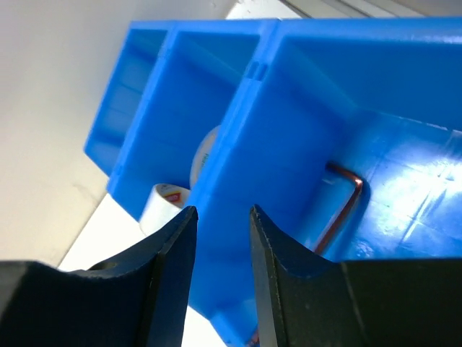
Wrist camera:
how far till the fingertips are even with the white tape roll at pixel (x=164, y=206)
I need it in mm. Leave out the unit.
78

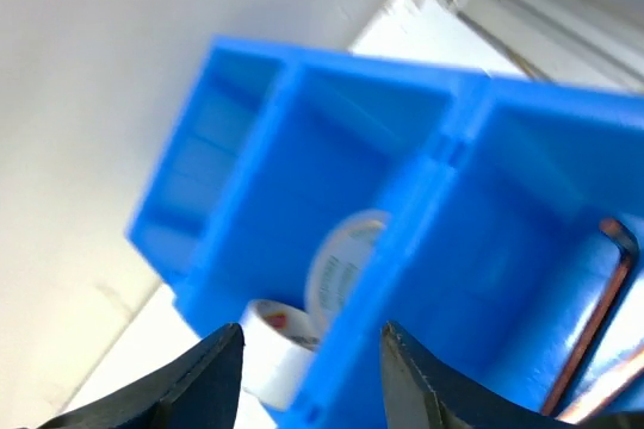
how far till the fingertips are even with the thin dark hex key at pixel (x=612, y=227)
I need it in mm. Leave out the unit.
94

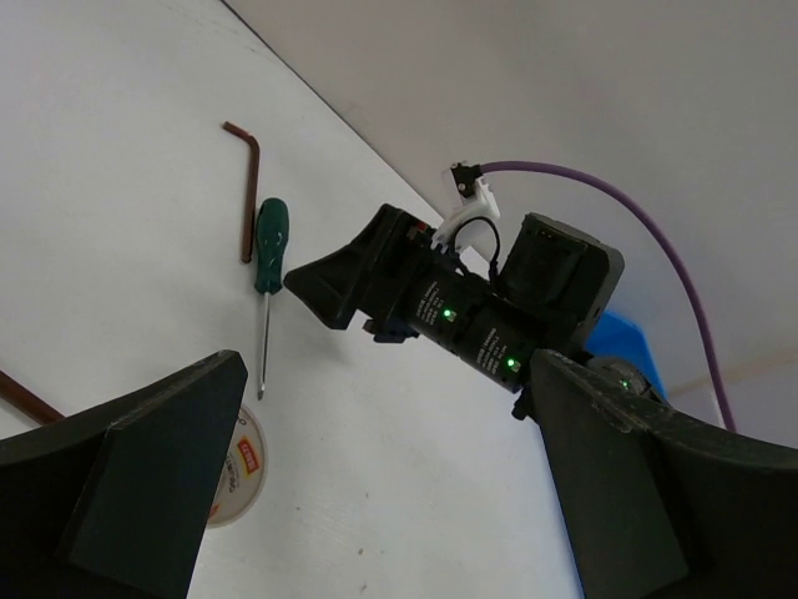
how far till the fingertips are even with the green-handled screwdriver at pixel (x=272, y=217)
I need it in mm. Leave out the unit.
272

